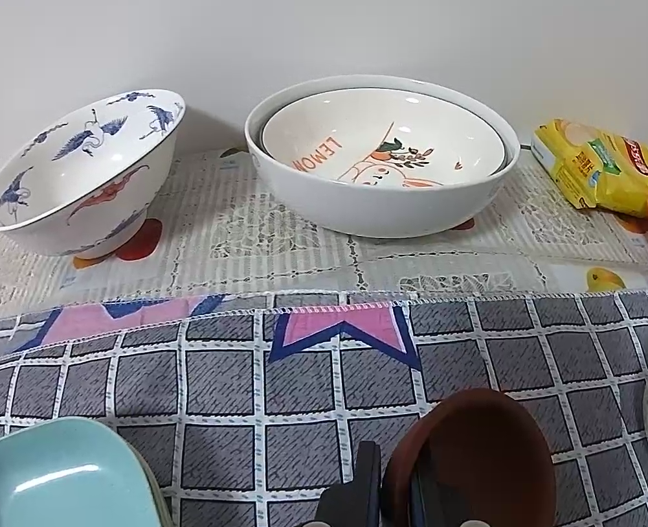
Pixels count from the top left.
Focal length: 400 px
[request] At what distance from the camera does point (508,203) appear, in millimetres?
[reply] 315 millimetres.
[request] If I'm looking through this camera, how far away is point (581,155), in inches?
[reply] 12 inches.
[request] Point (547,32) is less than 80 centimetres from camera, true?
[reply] Yes.
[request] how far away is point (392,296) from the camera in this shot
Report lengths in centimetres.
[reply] 23 centimetres.
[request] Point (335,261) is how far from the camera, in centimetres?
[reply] 27 centimetres.
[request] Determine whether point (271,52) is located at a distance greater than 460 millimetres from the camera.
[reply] No.
